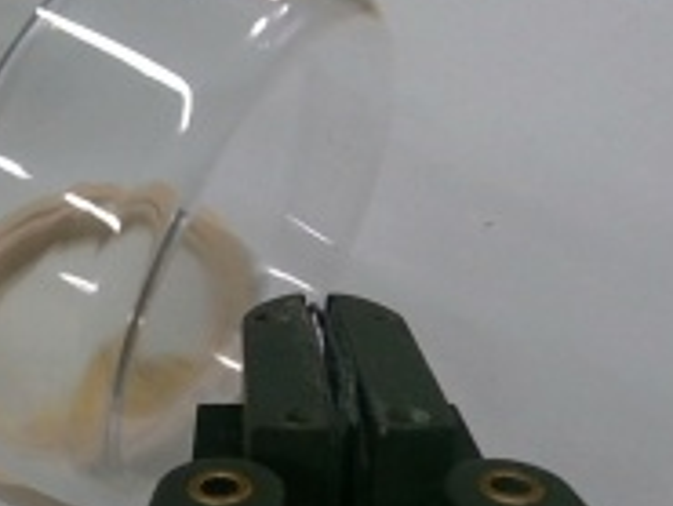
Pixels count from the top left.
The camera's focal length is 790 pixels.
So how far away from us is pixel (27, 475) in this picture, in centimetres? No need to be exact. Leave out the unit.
15
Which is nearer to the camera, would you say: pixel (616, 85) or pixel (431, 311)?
pixel (431, 311)
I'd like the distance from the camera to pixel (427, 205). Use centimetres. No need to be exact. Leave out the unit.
30
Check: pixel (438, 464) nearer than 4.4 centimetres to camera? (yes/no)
No.
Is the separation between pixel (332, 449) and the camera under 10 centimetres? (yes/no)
Yes.
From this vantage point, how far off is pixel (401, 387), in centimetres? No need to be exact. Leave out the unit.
9
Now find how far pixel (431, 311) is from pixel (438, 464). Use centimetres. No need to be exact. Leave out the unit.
19
